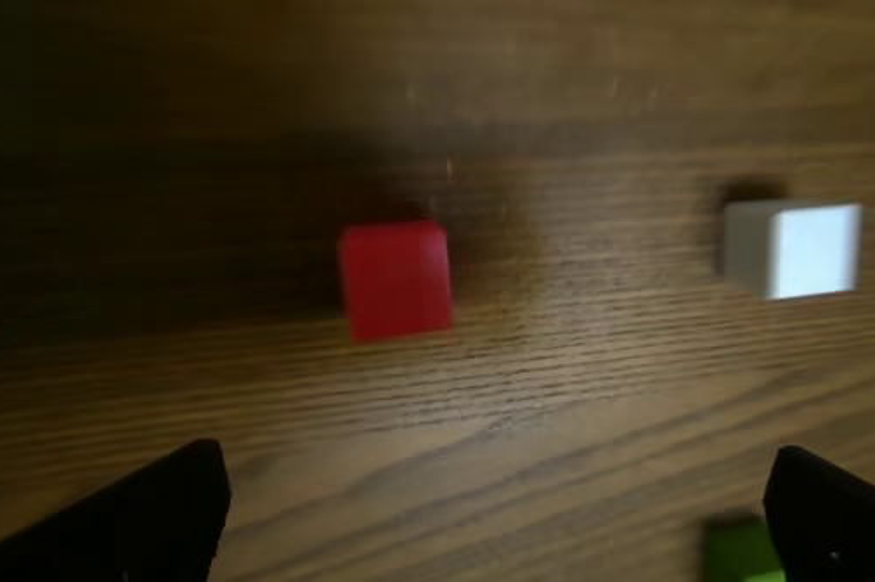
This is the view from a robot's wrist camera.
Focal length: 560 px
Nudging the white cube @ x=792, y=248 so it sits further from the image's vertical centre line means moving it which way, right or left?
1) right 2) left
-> 1
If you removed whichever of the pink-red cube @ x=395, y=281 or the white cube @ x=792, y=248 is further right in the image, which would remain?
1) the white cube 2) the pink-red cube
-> 2
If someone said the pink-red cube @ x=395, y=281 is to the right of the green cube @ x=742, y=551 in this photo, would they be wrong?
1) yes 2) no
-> 1
